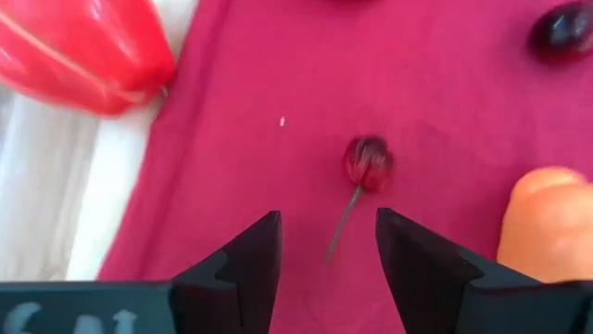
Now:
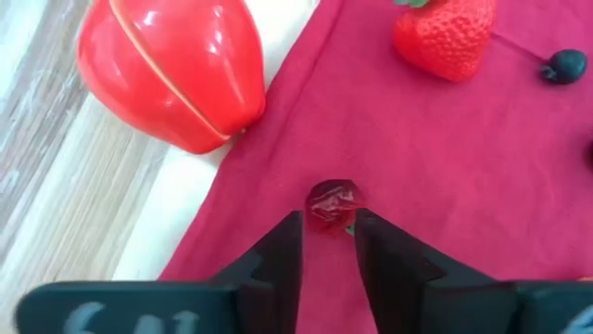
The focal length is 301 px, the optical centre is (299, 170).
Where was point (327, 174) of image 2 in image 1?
[256, 117]
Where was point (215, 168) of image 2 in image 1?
[148, 133]
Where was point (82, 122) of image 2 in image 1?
[16, 115]
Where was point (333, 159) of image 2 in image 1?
[259, 100]
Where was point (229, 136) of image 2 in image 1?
[138, 94]
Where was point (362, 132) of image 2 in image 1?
[284, 67]
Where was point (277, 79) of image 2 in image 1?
[189, 32]
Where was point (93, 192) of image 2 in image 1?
[41, 179]
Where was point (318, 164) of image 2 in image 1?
[245, 109]
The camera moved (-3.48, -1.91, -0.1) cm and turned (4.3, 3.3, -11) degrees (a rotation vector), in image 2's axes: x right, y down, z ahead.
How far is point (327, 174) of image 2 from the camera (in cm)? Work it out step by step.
In image 1: (256, 117)
Lens distortion: small
Corrected for the turn = (256, 117) rotated by (-4.3, -3.3, 11) degrees = (248, 131)
Parallax in x = 248 - 327 = -79 px
Pixels from centre = 248 - 299 = -51 px
Depth = (focal length · move right - pixels from centre · move ahead) / parallax = (301 · (-3.48) - (-51) · (-0.1)) / (-79) = (-1047.48 - 5.1) / (-79) = -1052.58 / (-79) = 13.3 cm
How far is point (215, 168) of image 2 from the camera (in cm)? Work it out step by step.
In image 1: (148, 133)
Lens distortion: small
Corrected for the turn = (148, 133) rotated by (-4.3, -3.3, 11) degrees = (135, 125)
Parallax in x = 135 - 215 = -80 px
Pixels from centre = 135 - 299 = -164 px
Depth = (focal length · move right - pixels from centre · move ahead) / parallax = (301 · (-3.48) - (-164) · (-0.1)) / (-80) = (-1047.48 - 16.4) / (-80) = -1063.88 / (-80) = 13.3 cm
